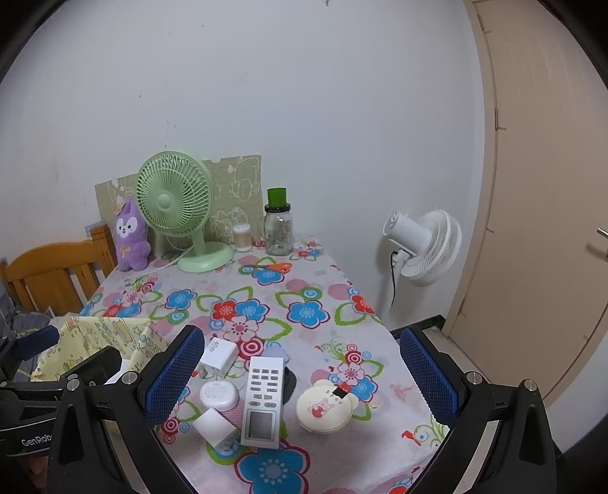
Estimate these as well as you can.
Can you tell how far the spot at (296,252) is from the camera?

69.1 centimeters

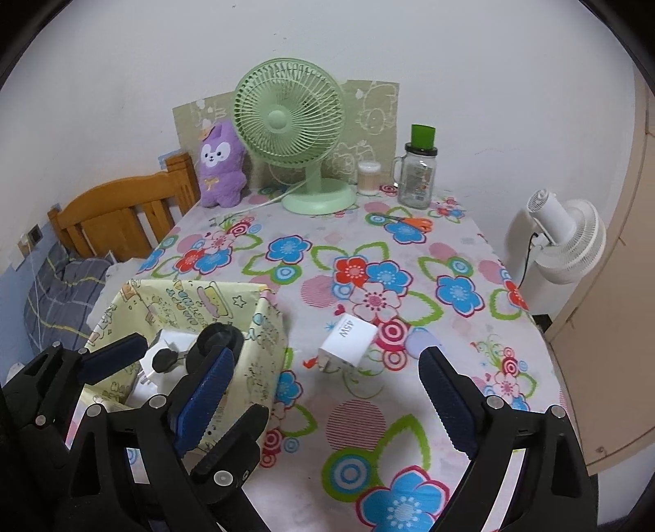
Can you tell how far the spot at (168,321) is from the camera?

27.5 centimeters

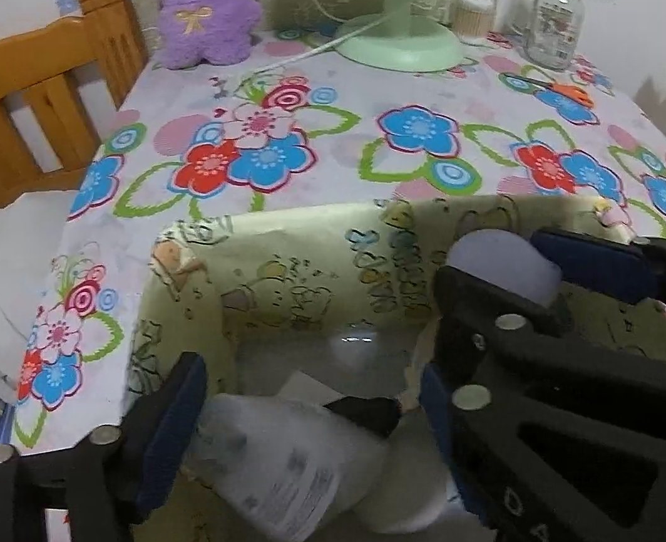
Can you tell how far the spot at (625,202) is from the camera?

28.0 centimeters

